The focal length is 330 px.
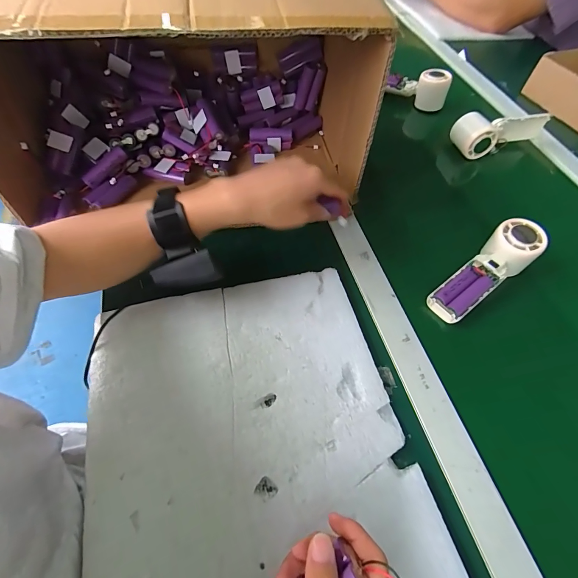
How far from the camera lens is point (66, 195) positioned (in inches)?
17.76

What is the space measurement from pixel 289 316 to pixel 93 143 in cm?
36.9

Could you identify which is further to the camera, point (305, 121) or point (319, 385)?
point (305, 121)

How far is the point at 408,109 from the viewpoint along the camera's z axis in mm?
683

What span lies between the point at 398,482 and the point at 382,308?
182mm

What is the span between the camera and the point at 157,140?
48.9 centimetres

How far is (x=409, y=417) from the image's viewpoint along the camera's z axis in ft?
1.085

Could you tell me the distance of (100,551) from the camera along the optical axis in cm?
25.2

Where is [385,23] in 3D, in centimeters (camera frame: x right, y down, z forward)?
(8.5, -23.3, 29.7)

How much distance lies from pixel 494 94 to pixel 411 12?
419 mm

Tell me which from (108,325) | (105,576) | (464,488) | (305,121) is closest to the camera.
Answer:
(105,576)

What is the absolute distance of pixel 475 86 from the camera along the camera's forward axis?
0.726 meters

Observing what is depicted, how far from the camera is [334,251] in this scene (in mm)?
417

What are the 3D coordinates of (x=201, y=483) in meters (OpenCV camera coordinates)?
(-0.074, 0.165, 0.281)

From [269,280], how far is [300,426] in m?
0.168

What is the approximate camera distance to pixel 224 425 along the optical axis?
0.309 m

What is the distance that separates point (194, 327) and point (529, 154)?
665 mm

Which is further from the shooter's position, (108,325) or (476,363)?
(476,363)

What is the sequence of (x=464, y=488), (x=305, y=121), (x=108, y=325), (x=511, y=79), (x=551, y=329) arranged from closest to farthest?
(x=464, y=488) → (x=108, y=325) → (x=551, y=329) → (x=305, y=121) → (x=511, y=79)

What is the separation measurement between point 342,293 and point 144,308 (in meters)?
0.226

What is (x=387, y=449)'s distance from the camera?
0.995ft

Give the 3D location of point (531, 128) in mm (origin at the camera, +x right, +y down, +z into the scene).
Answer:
(423, -280, 588)

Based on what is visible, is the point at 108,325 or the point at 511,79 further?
the point at 511,79
